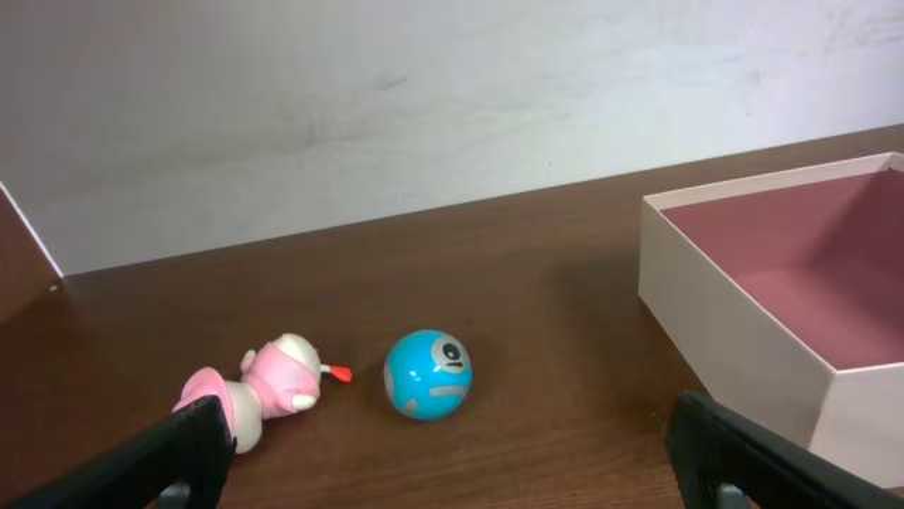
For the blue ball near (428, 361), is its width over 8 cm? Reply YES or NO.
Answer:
NO
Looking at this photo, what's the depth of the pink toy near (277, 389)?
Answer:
Its depth is about 32.1 cm.
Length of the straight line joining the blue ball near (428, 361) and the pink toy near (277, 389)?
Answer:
About 11.6 cm.
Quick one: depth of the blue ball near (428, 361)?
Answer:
It's 28.9 cm away.
